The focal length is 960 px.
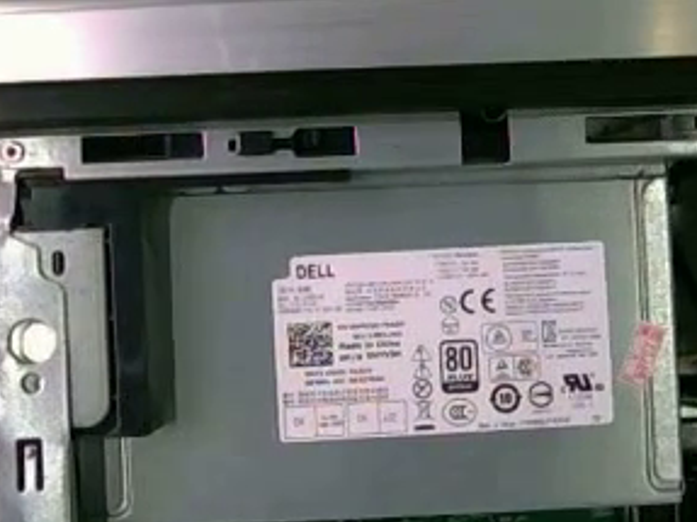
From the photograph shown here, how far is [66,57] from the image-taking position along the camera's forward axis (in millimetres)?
376

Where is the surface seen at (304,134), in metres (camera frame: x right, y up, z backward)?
(-0.010, 0.028, -0.212)

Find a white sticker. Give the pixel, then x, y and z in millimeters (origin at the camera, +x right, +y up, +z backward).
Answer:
(445, 341), at (22, -18, -222)

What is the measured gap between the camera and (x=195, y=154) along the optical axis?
0.212 m

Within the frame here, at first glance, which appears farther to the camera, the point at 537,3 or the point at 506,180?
the point at 537,3

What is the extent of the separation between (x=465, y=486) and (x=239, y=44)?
0.219 m

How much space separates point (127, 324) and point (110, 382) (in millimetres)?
13

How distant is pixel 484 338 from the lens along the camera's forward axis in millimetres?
222

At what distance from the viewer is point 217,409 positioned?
220 millimetres

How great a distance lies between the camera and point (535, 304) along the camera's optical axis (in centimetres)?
22.2

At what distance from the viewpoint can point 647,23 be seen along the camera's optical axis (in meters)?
0.384

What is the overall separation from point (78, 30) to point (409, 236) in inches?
8.44

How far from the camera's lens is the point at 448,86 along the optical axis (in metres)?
0.210

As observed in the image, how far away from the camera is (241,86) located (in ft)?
0.687

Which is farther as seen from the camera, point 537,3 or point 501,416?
point 537,3

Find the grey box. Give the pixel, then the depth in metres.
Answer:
(224, 469), 0.220 metres

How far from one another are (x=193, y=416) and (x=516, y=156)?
0.307 ft

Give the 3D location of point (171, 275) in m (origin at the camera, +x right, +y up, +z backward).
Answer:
(-0.040, -0.003, -0.220)
